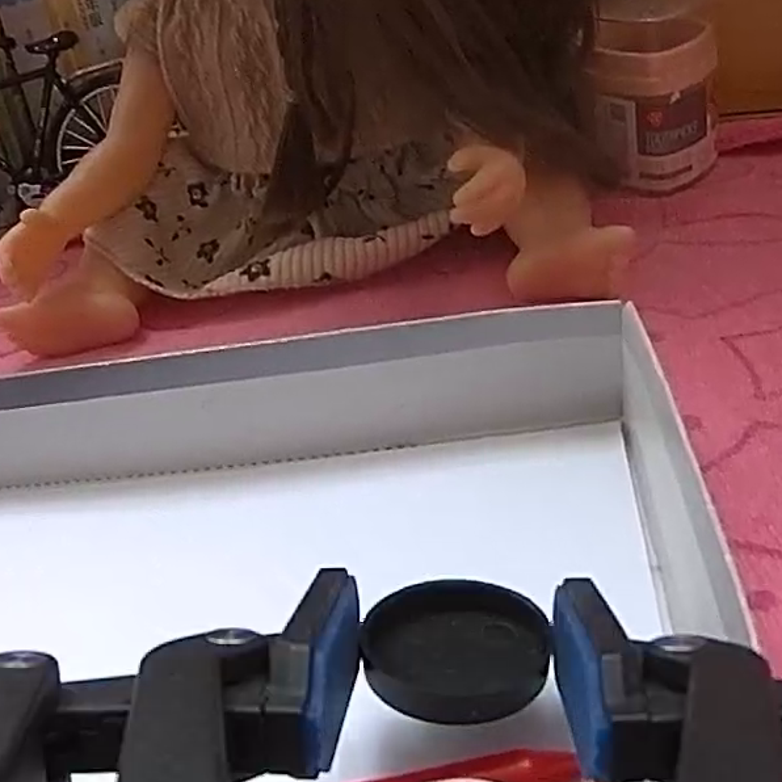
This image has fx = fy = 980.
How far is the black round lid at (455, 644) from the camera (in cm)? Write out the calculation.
Real size ≈ 2.4 cm
Endpoints: (455, 580), (455, 726)
Size in pixels = 726 − 580 = 146 px
Distance from the camera = focal length × real size ÷ size in pixels = 980 × 2.4 ÷ 146 = 16.1 cm
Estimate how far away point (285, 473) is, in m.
0.243
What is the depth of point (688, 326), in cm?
28.1
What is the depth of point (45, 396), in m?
0.245
